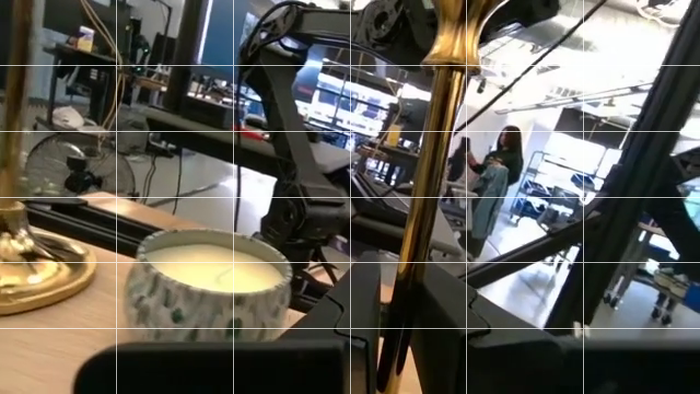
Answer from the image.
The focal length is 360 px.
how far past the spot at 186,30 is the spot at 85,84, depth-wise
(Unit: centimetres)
About 281.1 centimetres.

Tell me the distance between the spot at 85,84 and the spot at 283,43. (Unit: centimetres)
About 407.8 centimetres.

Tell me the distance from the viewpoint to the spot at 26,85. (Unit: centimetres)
About 13.7 centimetres.

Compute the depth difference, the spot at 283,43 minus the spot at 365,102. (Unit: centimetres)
About -331.6 centimetres.

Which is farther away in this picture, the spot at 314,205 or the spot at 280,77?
The spot at 280,77.

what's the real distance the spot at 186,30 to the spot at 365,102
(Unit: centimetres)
About 323.6 centimetres.

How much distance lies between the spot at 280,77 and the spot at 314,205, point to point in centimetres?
About 20.9 centimetres.

